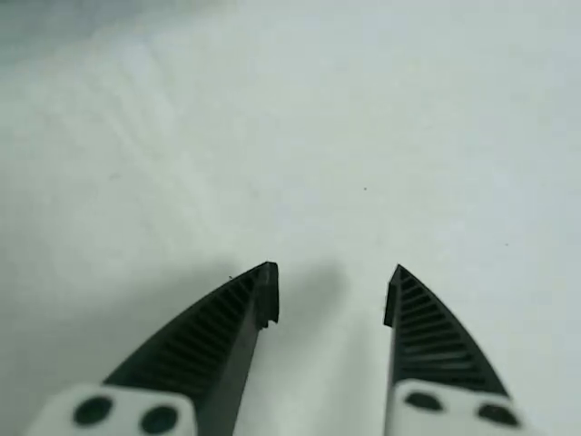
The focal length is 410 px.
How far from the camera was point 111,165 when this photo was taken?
0.458 ft

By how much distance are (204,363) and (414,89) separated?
0.398 feet

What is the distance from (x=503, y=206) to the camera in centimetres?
15.1

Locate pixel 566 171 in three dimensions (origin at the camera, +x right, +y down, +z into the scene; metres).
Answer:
(0.101, -0.018, 0.155)

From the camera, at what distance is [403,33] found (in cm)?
15.6

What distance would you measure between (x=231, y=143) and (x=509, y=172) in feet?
0.339

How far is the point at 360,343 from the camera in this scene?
0.140 metres

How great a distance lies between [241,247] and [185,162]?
0.036m

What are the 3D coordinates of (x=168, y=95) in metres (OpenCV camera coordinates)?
(-0.046, -0.043, 0.144)

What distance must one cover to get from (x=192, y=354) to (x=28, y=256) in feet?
0.265

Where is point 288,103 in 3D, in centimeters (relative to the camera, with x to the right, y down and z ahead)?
(-0.4, -4.2, 14.8)

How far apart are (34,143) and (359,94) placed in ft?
0.373

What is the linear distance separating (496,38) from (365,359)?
13.1 cm

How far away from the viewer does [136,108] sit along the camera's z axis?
0.143 meters

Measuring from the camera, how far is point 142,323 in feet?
0.440

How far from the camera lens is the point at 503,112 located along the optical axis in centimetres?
15.6

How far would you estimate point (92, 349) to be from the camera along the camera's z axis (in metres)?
0.132

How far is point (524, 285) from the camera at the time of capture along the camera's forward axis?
0.486 ft
